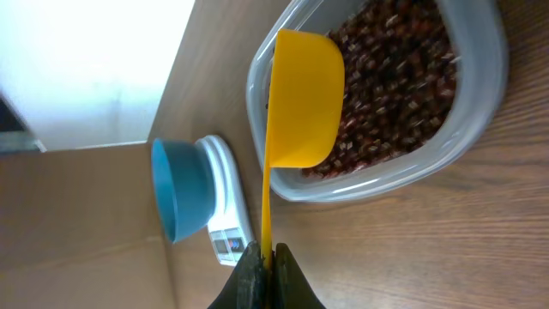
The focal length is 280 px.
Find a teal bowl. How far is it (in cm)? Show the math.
Pixel: (182, 170)
Edge pixels: (176, 142), (192, 233)
Span in pixels = sqrt((192 - 176)**2 + (233 - 142)**2) = 92 px
Real span ~ 13.9 cm
Depth = focal length * real span / span in pixels = 280 * 13.9 / 92 = 42.3 cm
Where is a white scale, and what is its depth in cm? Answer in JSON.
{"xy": [229, 228], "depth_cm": 44.1}
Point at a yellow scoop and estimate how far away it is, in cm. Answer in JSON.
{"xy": [307, 77], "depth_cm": 12.0}
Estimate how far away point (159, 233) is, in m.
1.152
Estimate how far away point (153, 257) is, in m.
1.117
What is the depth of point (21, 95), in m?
0.690
